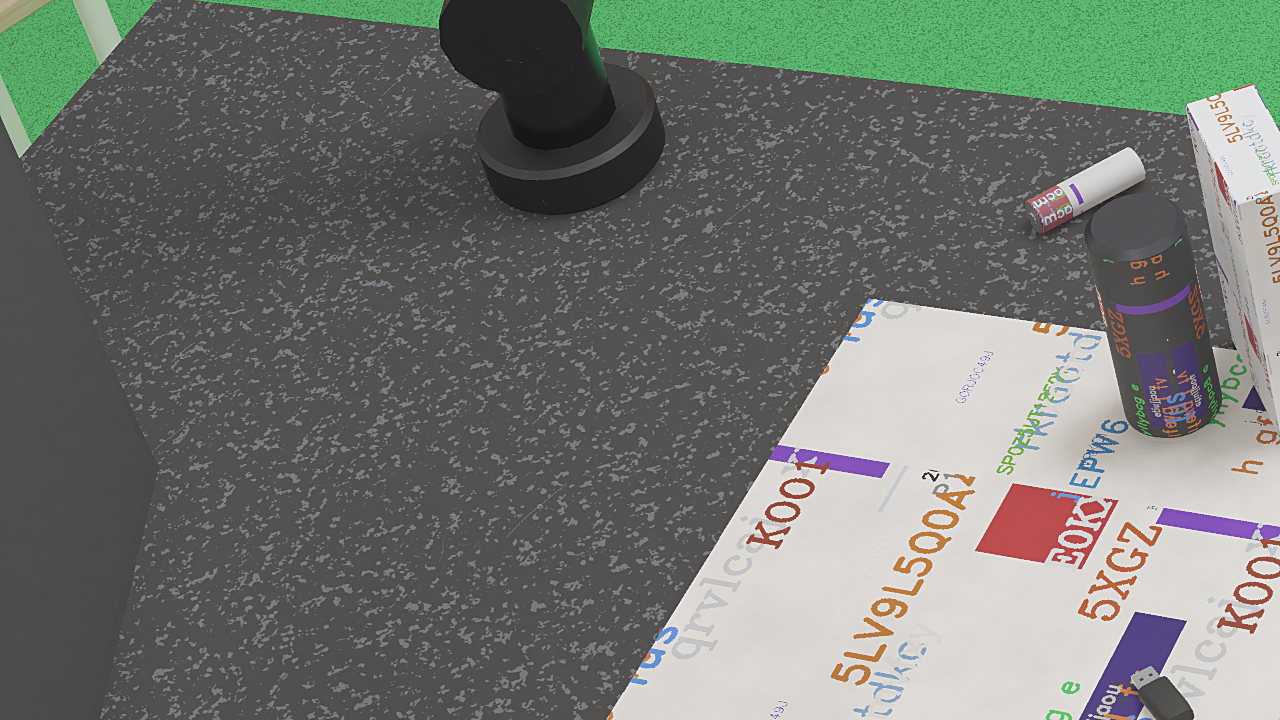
<question>What's the length of the vector from the USB stick near column 1161, row 696 to the can near column 1154, row 315 (m)? Round it.</question>
<answer>0.2 m</answer>
<question>Find the distance between point column 1181, row 314 and the battery near column 1084, row 190. Use m. Round it.</question>
<answer>Looks like 0.2 m.</answer>
<question>Depth to point column 1138, row 167, please. Use m. Round it.</question>
<answer>It's about 2.2 m away.</answer>
